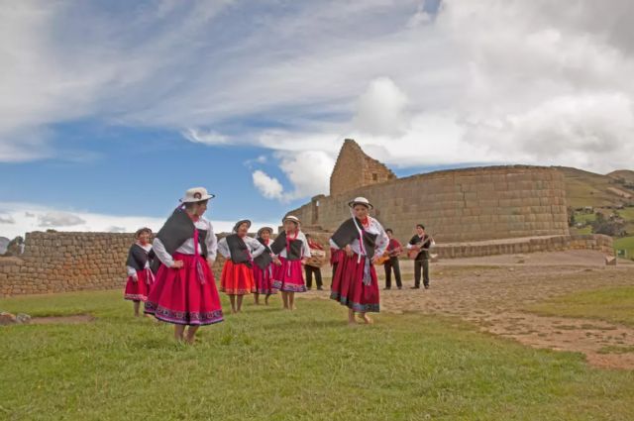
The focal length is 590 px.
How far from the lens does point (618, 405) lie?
4250mm

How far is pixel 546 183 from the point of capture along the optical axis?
2873 centimetres

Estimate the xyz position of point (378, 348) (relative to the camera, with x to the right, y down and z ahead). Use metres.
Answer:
(0.65, 1.44, 6.17)

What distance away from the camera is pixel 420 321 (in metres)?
8.85

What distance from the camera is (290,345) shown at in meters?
6.50

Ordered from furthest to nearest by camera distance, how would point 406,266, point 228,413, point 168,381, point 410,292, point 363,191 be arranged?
point 363,191, point 406,266, point 410,292, point 168,381, point 228,413

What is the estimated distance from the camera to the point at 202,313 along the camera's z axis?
6699 mm

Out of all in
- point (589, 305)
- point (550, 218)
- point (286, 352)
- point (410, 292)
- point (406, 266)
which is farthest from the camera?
point (550, 218)

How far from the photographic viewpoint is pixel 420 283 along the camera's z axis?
56.1 feet

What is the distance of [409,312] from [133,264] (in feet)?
16.7

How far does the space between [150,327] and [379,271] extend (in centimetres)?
1593

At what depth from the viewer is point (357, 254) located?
28.3 feet

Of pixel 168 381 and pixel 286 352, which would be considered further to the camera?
pixel 286 352

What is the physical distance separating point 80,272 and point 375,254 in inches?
688

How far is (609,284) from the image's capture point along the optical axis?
44.5 ft

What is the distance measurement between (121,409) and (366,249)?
4.81m

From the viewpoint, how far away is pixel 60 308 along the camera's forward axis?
12.7 m

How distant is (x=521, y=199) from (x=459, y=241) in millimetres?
3569

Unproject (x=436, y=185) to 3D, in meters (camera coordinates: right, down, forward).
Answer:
(5.97, -1.24, 29.58)

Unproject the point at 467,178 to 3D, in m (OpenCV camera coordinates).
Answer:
(7.40, -1.56, 29.14)

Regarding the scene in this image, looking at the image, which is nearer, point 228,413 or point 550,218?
point 228,413

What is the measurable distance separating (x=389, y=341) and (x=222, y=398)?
253cm

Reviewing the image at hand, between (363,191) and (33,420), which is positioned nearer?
(33,420)
